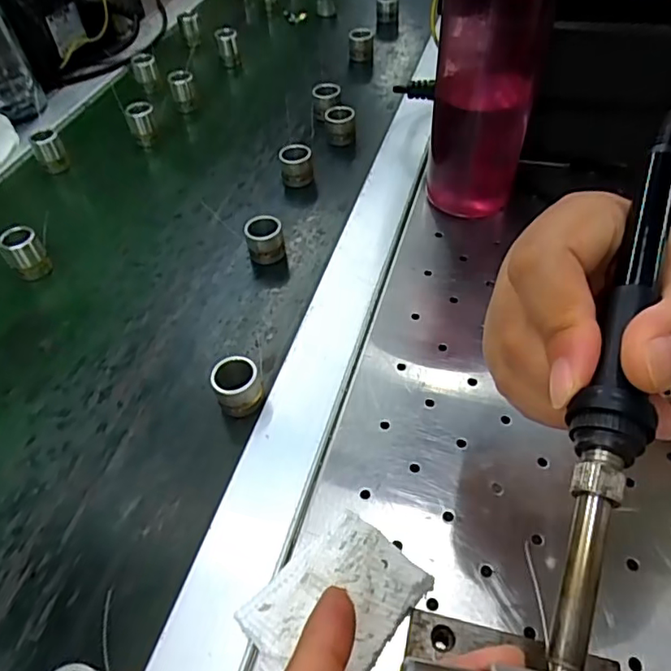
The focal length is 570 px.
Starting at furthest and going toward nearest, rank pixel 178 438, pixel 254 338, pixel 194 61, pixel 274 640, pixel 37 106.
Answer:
pixel 194 61 > pixel 37 106 > pixel 254 338 > pixel 178 438 > pixel 274 640

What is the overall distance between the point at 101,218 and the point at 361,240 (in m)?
0.22

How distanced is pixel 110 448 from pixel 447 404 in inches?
7.03

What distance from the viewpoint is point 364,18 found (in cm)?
73.7

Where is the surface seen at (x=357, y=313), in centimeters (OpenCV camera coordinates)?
(1.3, -1.3, 33.7)

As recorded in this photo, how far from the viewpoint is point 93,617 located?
9.58 inches

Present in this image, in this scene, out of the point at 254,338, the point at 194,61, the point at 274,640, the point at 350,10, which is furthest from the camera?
the point at 350,10

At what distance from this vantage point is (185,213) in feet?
1.43

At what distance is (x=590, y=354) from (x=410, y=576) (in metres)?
0.13

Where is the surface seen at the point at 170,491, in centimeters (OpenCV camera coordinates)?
(-8.0, 7.6, 27.7)

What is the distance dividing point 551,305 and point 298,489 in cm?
15.5

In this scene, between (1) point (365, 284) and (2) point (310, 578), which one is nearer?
(2) point (310, 578)

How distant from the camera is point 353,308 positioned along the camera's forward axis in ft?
1.11

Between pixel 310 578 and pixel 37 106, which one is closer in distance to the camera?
pixel 310 578

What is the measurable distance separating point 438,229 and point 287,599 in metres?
0.25

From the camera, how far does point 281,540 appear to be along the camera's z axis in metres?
0.26

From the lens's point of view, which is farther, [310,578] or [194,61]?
[194,61]

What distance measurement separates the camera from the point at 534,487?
10.30 inches

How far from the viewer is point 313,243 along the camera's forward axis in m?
0.39

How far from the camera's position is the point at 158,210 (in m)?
0.45

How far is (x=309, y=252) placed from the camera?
38.7cm

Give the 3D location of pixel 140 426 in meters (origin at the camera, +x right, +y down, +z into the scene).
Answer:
(-0.106, 0.049, 0.307)

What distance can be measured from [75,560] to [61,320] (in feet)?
0.53
